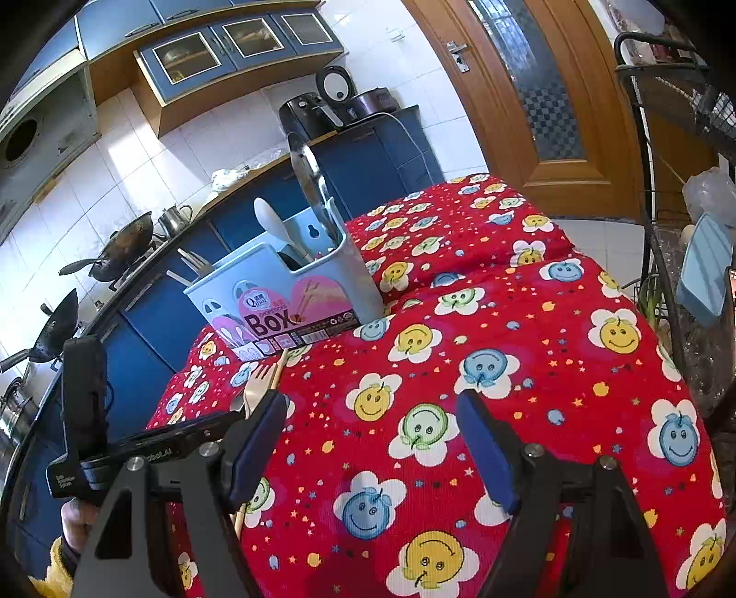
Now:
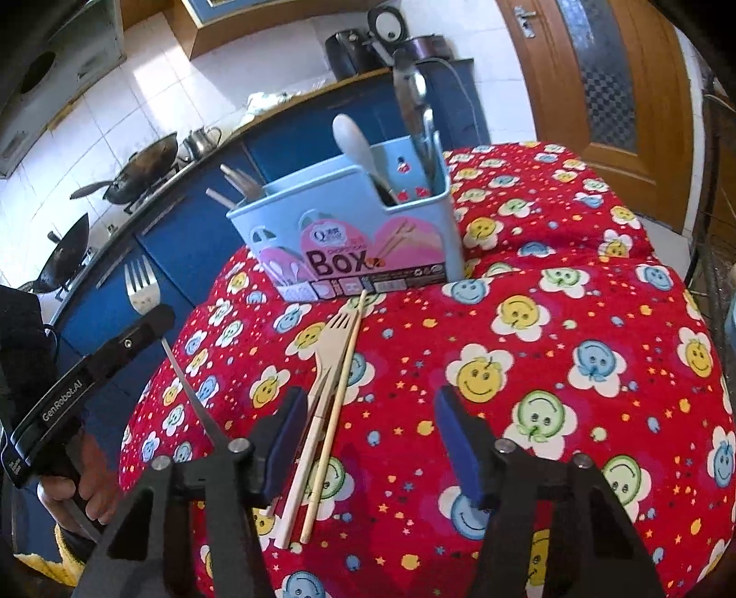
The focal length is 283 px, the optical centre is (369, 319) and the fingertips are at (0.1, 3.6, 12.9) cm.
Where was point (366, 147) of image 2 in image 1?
[280, 222]
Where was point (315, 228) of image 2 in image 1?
[246, 296]
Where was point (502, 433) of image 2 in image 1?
[388, 444]
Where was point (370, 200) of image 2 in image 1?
[279, 267]
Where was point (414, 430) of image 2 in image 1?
[320, 449]
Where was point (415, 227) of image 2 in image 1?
[319, 284]
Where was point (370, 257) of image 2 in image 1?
[291, 315]
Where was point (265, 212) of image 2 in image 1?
[209, 287]
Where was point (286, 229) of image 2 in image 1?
[226, 300]
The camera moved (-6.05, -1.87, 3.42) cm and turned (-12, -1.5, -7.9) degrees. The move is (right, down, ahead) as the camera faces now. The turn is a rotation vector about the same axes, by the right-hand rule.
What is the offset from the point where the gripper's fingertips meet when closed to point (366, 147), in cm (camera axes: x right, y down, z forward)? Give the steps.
Match in image 1: (280, 222)
Lens distortion: too large to triangulate
Estimated depth: about 19.4 cm
Right of the camera: about -0.2 cm
Down from the camera: about -13.6 cm
Offset = (right, down, depth) - fingertips = (-0.2, -13.6, 19.4) - (0.1, 3.6, 12.9) = (-0.3, -17.2, 6.5) cm
Would closing now pinch that exact spot? no
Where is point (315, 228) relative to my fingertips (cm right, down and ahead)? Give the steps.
Match in image 1: (246, 296)
Lens distortion: too large to triangulate
Estimated depth: about 20.5 cm
Right of the camera: about -4.1 cm
Down from the camera: about -6.9 cm
Offset = (right, down, depth) - fingertips = (-4.1, -6.9, 20.5) - (0.1, 3.6, 12.9) = (-4.2, -10.5, 7.6) cm
Would closing now pinch that exact spot? no
